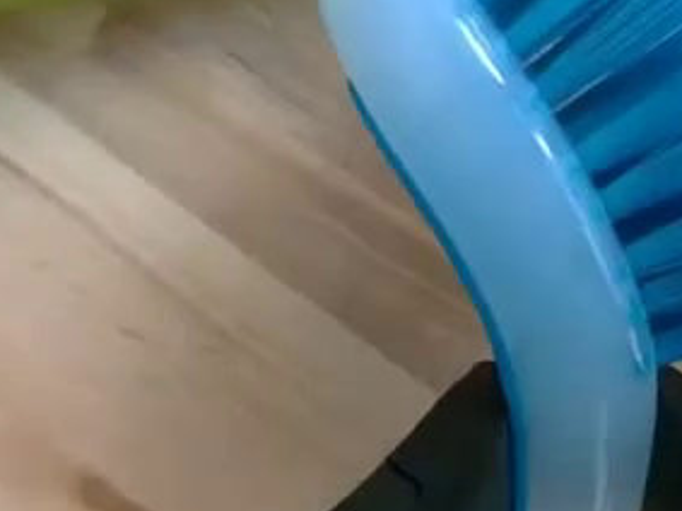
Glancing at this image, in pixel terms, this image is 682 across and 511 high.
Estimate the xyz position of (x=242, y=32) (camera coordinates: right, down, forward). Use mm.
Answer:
(-14, -34, 126)

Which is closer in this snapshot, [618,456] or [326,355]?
[618,456]

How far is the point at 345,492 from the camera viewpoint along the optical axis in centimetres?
13.3

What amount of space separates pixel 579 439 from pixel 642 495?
0.011 m

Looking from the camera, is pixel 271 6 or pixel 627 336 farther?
pixel 271 6

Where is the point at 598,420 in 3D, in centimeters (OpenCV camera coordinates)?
(2.8, 1.8, 8.2)

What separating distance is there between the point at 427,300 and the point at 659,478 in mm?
53

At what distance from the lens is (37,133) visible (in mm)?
132

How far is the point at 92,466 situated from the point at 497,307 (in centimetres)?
8.4

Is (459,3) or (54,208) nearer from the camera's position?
(459,3)

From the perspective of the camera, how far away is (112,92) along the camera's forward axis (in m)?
0.130

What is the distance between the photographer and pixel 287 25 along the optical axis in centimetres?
12.5

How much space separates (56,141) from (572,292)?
8.8 centimetres

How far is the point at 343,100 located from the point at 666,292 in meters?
0.065

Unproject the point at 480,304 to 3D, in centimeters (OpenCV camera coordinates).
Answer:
(1.5, 0.5, 8.3)

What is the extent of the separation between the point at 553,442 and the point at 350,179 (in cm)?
5.7

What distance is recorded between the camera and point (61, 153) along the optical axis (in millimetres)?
132

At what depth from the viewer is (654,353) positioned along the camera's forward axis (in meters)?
0.079

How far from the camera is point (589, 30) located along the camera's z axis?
0.243 ft

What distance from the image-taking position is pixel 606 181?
75 mm

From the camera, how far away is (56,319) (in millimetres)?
136
